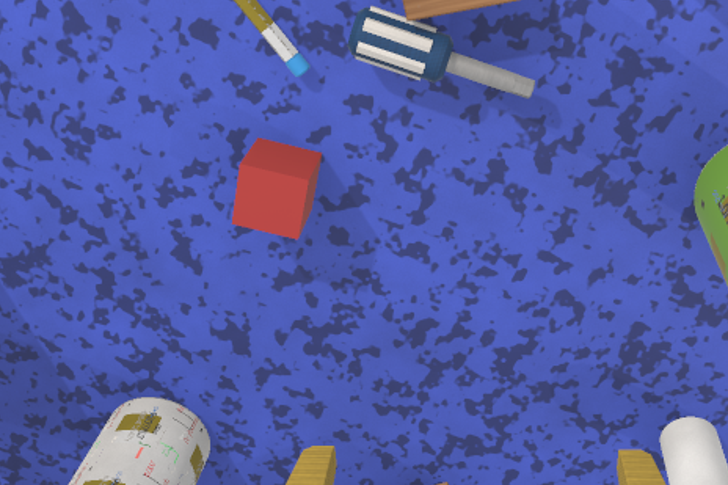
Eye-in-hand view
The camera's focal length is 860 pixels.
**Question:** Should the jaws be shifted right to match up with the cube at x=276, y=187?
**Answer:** no

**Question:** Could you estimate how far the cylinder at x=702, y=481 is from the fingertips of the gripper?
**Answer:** 379 mm

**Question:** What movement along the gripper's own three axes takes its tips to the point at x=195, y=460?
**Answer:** 167 mm to the left, 277 mm down, 285 mm forward

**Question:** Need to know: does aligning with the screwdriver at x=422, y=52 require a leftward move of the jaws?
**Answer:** yes

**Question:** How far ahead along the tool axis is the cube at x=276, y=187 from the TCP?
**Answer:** 279 mm

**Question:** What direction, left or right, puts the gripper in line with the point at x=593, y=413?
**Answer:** right

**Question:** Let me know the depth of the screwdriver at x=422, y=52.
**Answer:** 403 mm

